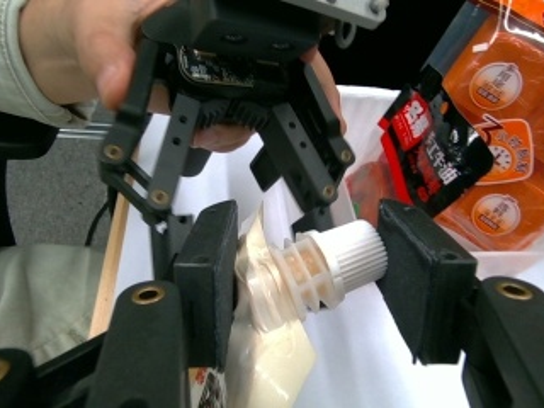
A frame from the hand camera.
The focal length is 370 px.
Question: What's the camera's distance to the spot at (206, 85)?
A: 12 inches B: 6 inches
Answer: B

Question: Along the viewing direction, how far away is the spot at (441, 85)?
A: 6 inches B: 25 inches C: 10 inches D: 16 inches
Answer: C

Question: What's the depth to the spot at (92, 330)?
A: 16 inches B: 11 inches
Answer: B

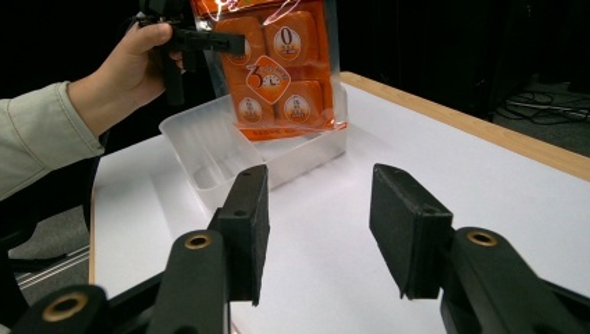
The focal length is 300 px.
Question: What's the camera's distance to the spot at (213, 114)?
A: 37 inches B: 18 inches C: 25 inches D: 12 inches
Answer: B

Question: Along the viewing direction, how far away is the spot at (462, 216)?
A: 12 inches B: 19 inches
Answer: A

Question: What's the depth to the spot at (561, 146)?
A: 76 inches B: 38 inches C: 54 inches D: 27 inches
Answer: C

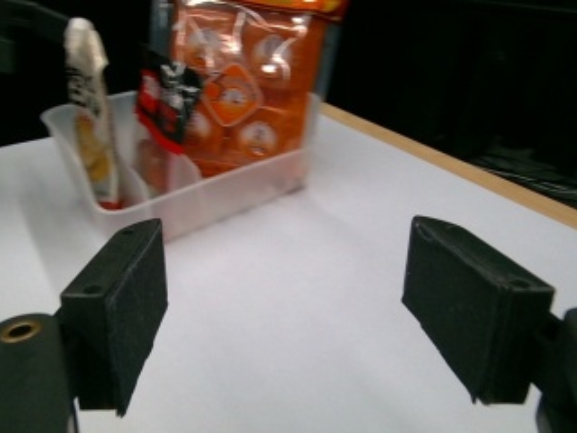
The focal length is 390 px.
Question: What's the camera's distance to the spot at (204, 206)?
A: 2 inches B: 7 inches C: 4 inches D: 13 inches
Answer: D

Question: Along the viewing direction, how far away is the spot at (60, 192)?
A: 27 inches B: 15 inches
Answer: B

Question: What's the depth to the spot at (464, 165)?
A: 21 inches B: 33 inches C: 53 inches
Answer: A

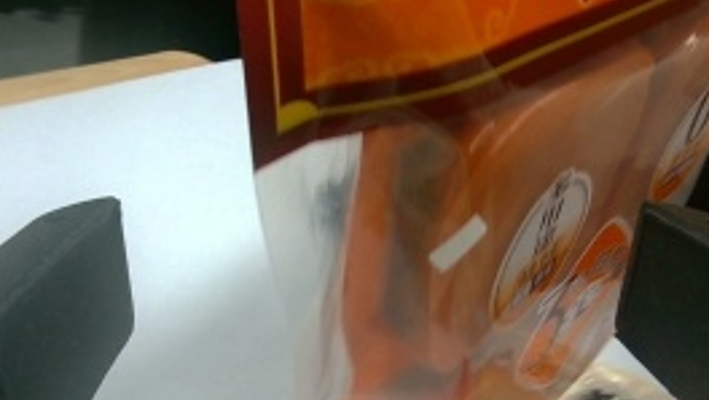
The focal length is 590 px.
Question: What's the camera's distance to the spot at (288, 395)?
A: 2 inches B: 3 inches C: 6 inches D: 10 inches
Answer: D

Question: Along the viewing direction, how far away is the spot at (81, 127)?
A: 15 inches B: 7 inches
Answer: A

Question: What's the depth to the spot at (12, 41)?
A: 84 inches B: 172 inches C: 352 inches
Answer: A

